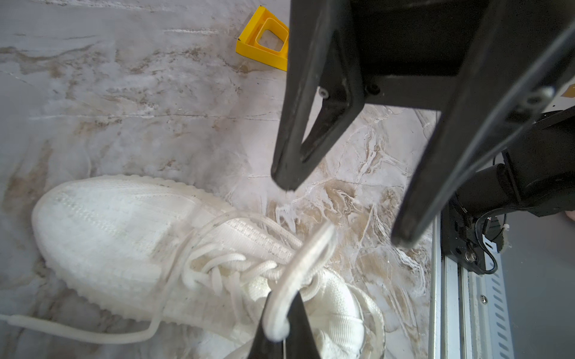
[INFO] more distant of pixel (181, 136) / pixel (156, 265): pixel (181, 136)
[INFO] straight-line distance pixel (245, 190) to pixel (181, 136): 0.08 metres
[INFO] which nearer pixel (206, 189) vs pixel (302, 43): pixel (302, 43)
